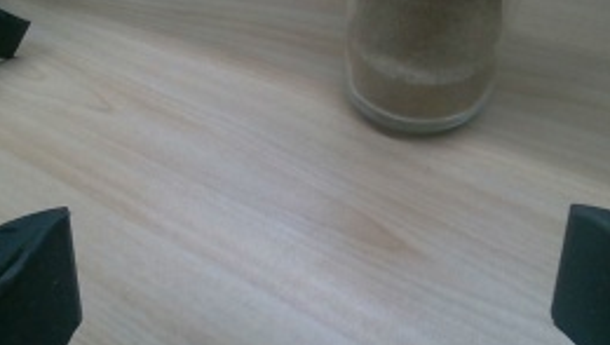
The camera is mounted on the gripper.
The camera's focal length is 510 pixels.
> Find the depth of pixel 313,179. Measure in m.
0.185 meters
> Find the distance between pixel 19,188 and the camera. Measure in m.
0.182 meters
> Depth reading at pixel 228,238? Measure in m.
0.169 meters
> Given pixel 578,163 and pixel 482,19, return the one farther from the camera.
pixel 578,163
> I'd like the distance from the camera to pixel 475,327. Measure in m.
0.151 meters
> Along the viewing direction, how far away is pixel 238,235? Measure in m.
0.169 meters
